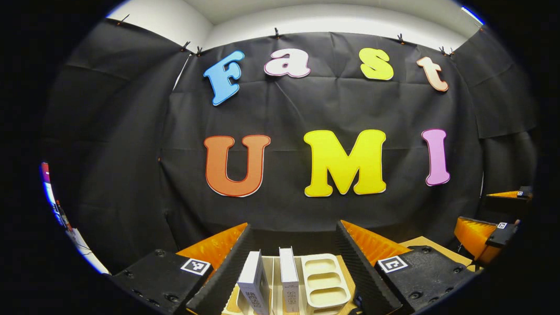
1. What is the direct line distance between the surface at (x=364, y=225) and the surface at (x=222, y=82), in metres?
Around 0.943 m
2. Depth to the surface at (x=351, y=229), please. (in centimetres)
Around 11.8 cm
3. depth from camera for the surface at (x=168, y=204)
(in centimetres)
Around 61.8 cm
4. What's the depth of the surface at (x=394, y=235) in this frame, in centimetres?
Around 52.4 cm
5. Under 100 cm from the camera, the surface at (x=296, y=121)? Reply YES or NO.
YES
